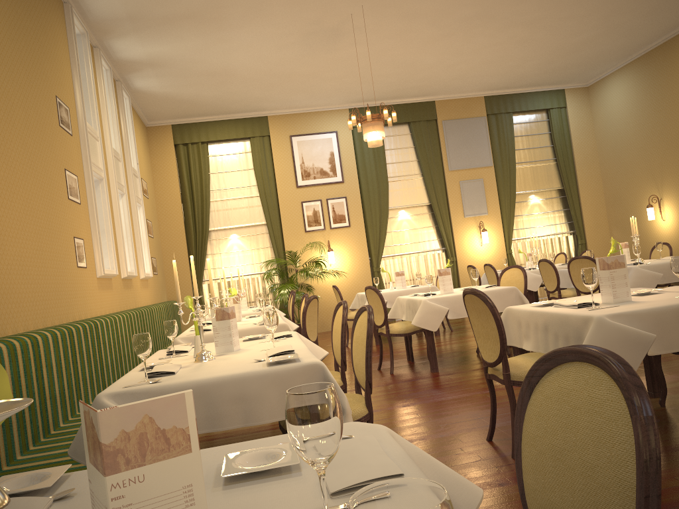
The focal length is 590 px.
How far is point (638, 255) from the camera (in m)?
6.899
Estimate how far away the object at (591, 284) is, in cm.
334.0
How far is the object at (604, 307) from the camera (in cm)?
325.5
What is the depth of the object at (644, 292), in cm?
368.1
